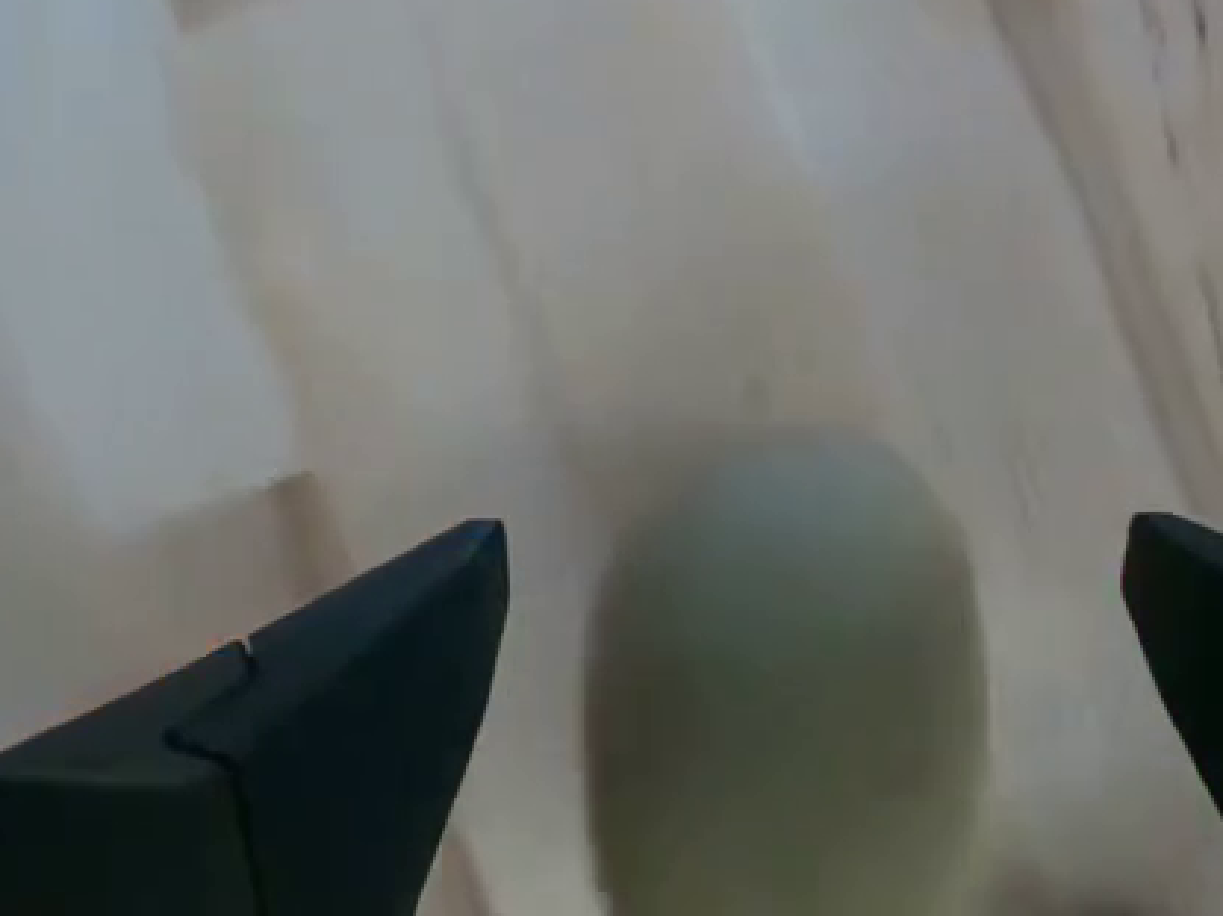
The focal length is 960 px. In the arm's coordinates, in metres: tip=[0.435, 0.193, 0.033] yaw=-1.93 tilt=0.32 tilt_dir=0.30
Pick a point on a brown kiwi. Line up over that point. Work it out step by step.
Brown kiwi: pixel (791, 655)
Going straight down, the gripper lands at: (860, 489)
Offset right in the picture: about -0.009 m
Offset up in the picture: about -0.026 m
Picture right, in the arm's axes = (cos(yaw), sin(yaw)) = (cos(-1.93), sin(-1.93)) = (-0.352, -0.936)
Picture up, in the arm's axes = (-sin(yaw), cos(yaw)) = (0.936, -0.352)
Move = offset right * picture right + offset up * picture up = -0.009 * (-0.352, -0.936) + (-0.026) * (0.936, -0.352) = (-0.021, 0.018) m
Target = tip + move = (0.435, 0.193) + (-0.021, 0.018) = (0.414, 0.211) m
Distance to move = sqrt((-0.021)^2 + 0.018^2) = 0.028 m
Lined up to begin with (within 0.02 m)? 0.028 >= 0.02, so no
